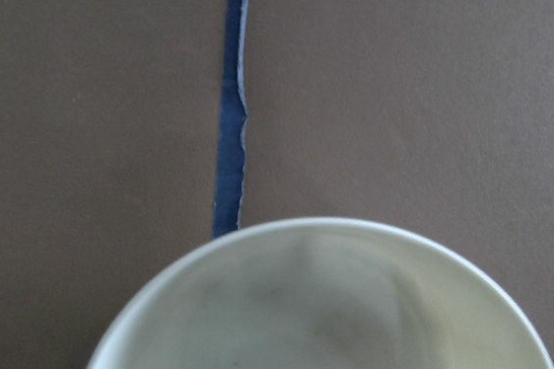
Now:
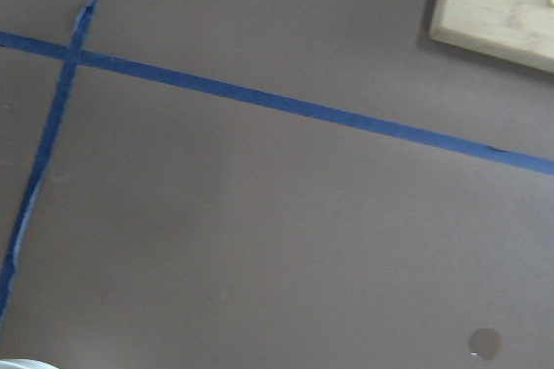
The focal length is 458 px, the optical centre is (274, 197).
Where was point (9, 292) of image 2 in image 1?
[243, 152]
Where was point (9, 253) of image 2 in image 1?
[228, 83]
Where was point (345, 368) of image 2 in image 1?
out of view
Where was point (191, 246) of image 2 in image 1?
[538, 27]
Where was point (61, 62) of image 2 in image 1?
out of view
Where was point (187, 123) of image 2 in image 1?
out of view
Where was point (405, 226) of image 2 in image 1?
out of view
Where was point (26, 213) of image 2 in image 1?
[244, 9]
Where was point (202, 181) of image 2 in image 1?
out of view
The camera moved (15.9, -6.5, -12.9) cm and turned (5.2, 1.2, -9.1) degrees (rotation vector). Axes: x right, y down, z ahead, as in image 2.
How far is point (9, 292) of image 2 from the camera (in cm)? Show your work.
Match in image 1: (243, 152)
Lens distortion: small
Corrected for the turn = (243, 152) rotated by (-5.2, -1.2, 9.1) degrees = (238, 188)
Disparity in x = 238 - 9 = 229 px
Pixels from centre = 238 - 274 = -36 px
Depth = (focal length * move right - pixels from centre * move ahead) / disparity = (458 * 15.9 - (-36) * (-12.9)) / 229 = (7282.2 - 464.4) / 229 = 6817.8 / 229 = 29.8 cm
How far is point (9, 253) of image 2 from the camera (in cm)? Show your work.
Match in image 1: (228, 83)
Lens distortion: small
Corrected for the turn = (228, 83) rotated by (-5.2, -1.2, 9.1) degrees = (234, 119)
Disparity in x = 234 - 9 = 225 px
Pixels from centre = 234 - 274 = -40 px
Depth = (focal length * move right - pixels from centre * move ahead) / disparity = (458 * 15.9 - (-40) * (-12.9)) / 225 = (7282.2 - 516) / 225 = 6766.2 / 225 = 30.1 cm
